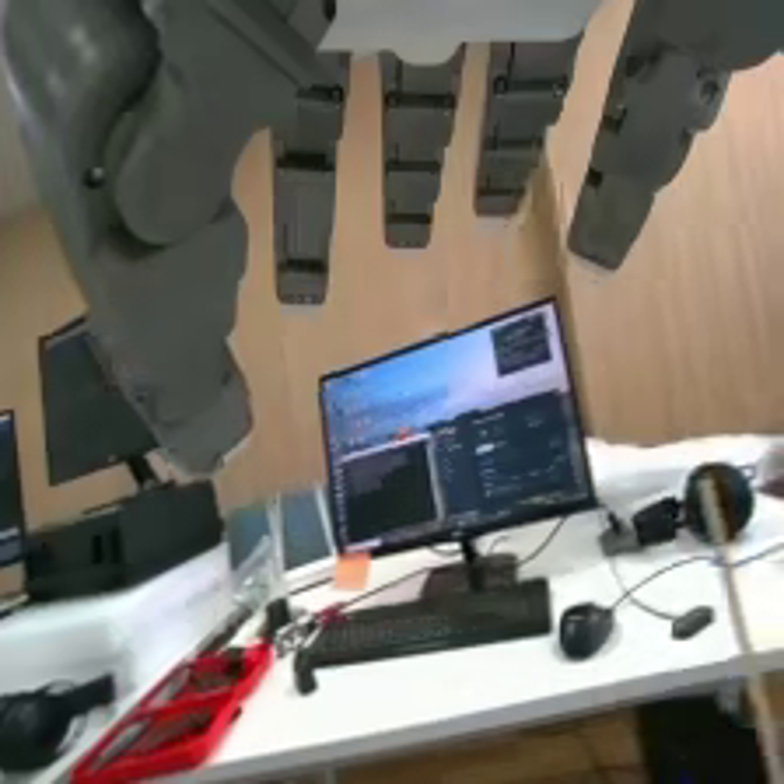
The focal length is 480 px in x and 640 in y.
Compute the real length of the monitor at (477,432). Round it. -> 52 cm
